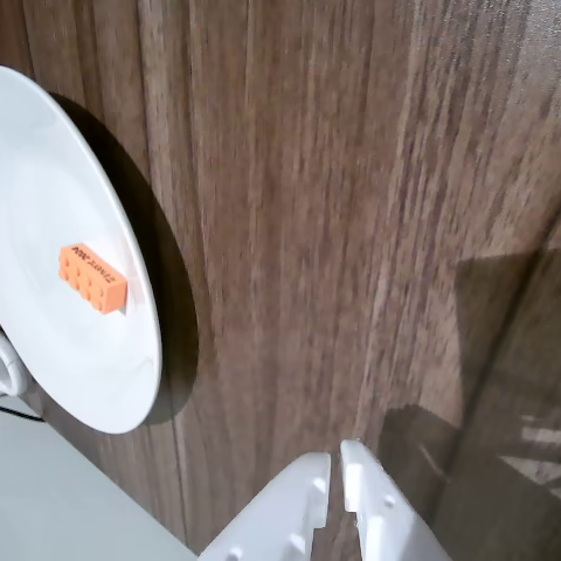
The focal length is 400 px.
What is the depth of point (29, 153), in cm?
20.4
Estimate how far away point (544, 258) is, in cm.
9.3
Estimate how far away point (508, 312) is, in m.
0.101
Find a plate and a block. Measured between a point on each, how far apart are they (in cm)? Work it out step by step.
Plate: at (16, 175), depth ≈ 22.6 cm
Block: at (91, 277), depth ≈ 19.4 cm
Offset across the image ≈ 8.1 cm
Depth offset = 22.6 − 19.4 = 3.2 cm
Straight-line distance = √(offset across the image² + depth offset²) = √(8.1² + 3.2²) = 8.7 cm
